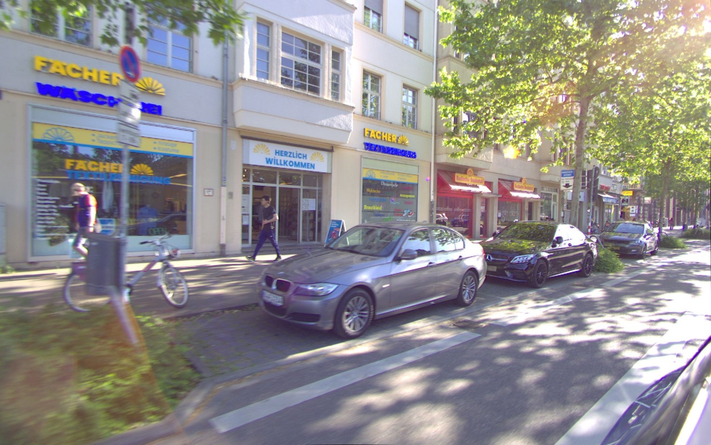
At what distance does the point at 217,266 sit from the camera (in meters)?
9.01

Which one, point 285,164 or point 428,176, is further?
point 428,176

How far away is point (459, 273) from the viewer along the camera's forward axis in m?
6.21

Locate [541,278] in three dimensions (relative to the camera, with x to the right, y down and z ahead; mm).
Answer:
(4350, 1316, 8397)

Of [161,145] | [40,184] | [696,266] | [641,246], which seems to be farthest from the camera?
[641,246]

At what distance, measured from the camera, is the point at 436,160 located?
56.9 ft

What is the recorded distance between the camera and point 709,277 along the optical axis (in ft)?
31.6

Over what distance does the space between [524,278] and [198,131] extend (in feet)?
30.2

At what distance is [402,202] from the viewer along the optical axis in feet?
52.6

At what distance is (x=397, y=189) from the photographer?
1861 centimetres

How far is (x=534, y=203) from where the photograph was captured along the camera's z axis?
24.8 metres

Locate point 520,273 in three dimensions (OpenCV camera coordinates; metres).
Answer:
(3.75, 1.18, 8.15)

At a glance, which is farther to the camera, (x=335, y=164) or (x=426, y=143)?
(x=426, y=143)

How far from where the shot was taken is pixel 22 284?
6.66 metres

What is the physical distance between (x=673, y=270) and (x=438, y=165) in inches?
370

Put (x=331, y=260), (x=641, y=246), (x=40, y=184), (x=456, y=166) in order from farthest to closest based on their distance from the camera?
(x=456, y=166) > (x=641, y=246) > (x=40, y=184) > (x=331, y=260)

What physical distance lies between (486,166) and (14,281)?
18.7 m

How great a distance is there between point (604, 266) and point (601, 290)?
380cm

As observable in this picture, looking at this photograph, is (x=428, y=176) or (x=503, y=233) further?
(x=428, y=176)

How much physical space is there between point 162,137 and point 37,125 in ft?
8.22

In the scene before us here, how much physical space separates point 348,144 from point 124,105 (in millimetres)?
10000

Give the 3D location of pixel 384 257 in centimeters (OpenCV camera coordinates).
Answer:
(47, 53, 509)

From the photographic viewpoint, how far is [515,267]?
810 centimetres
